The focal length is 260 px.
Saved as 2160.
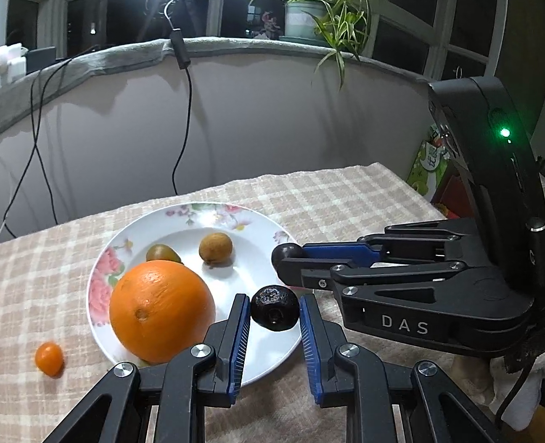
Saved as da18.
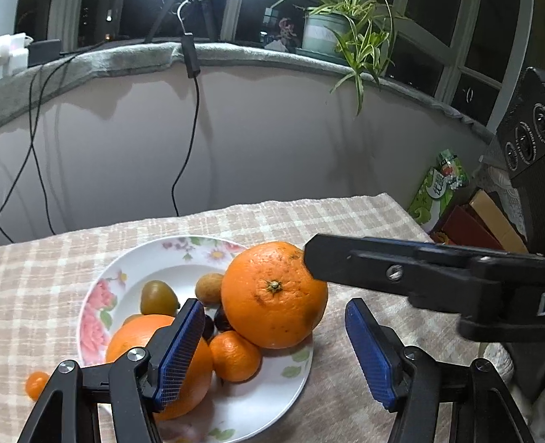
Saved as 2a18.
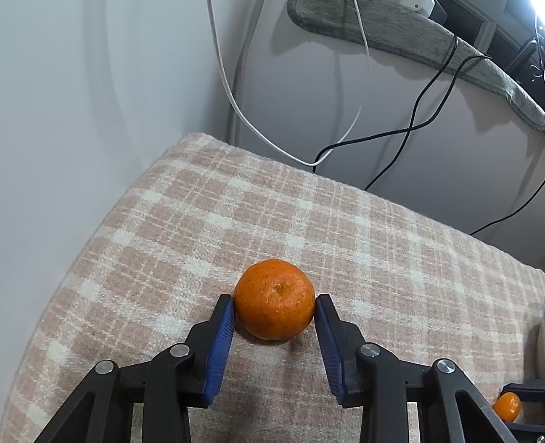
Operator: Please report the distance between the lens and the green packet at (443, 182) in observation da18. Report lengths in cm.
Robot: 65.6 cm
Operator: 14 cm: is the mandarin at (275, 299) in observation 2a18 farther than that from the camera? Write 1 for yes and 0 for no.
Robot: 0
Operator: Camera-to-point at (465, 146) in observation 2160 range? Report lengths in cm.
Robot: 6.9 cm
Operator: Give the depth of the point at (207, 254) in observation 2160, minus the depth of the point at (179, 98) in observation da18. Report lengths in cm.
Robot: -13.1 cm
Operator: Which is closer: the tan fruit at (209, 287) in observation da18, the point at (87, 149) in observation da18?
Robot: The tan fruit at (209, 287) in observation da18
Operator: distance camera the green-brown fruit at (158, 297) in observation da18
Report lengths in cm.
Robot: 17.9 cm
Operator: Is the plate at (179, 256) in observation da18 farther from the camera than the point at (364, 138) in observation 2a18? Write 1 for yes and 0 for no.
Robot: 0
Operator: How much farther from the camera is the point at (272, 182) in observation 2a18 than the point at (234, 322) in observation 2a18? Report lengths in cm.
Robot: 8.5 cm
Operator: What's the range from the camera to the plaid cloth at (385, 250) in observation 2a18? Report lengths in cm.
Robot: 18.1 cm
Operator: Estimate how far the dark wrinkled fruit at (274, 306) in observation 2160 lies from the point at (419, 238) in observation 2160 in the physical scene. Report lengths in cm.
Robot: 10.0 cm
